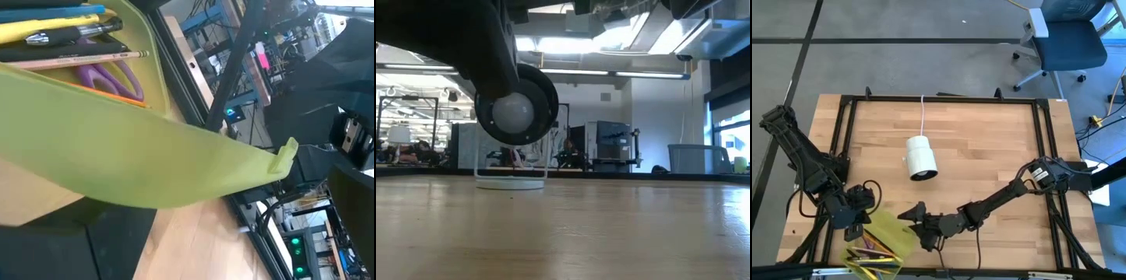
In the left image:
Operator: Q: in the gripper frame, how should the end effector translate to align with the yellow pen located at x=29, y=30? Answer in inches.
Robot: left: 5.6 / up: 2.6
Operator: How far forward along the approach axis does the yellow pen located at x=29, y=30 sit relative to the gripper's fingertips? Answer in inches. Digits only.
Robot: 3.5
